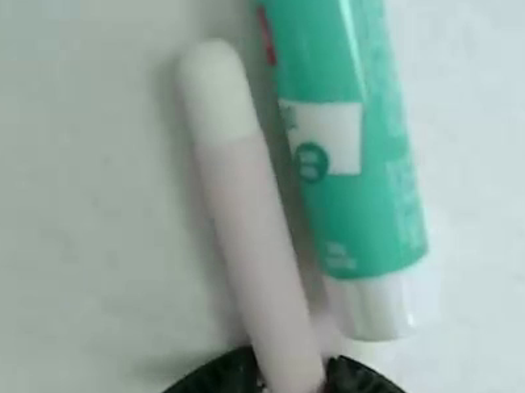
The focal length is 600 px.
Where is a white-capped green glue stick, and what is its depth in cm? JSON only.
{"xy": [319, 1], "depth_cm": 10.5}
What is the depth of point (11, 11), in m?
0.115
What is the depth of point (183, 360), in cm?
14.6
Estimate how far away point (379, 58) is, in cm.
11.1
